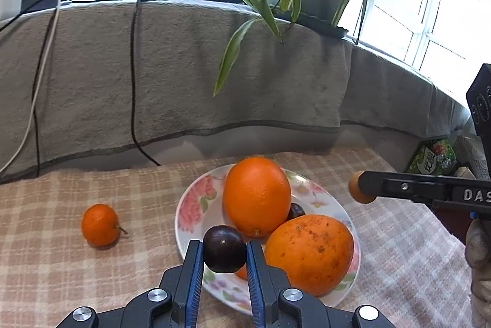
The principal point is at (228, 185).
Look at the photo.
If the camera's axes are x right, y forward, z up, what are the coordinates of the small tangerine relative to the camera, in millimeters?
(-106, 191, -36)

Along the camera axes (x right, y forward, z up), how far is the dark plum from the camera in each direction? Give signed values in millimeters.
(0, 113, -31)

